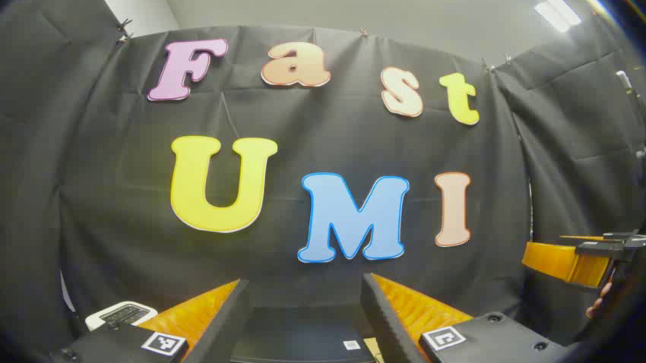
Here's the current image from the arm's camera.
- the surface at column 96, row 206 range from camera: 57.5 centimeters
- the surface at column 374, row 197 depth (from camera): 77.3 centimeters
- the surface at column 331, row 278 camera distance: 70.8 centimeters
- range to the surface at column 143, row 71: 70.4 centimeters
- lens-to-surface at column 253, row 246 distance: 68.0 centimeters
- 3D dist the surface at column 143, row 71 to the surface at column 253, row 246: 91.7 centimeters
